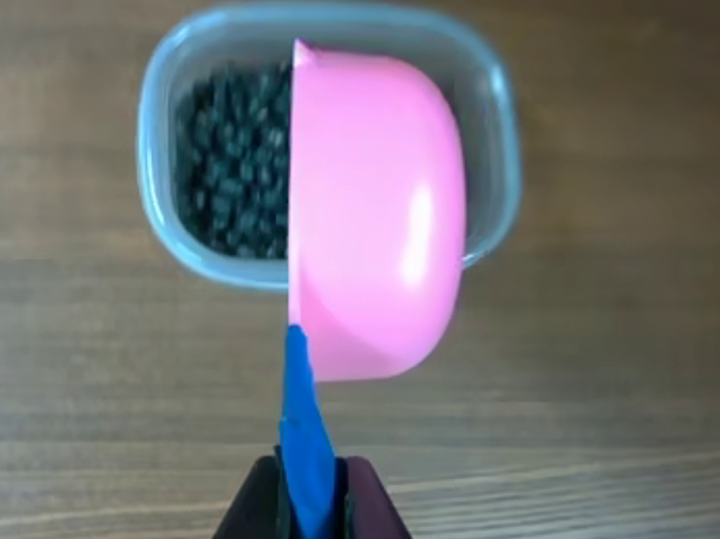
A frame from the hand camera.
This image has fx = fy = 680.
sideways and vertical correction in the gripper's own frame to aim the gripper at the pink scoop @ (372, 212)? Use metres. The in-plane displacement from the gripper axis to the pink scoop @ (372, 212) amounts to 0.010 metres to the right and 0.029 metres up.
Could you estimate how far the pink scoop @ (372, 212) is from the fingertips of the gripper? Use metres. Measured from the fingertips, the pink scoop @ (372, 212) is 0.045 metres away.
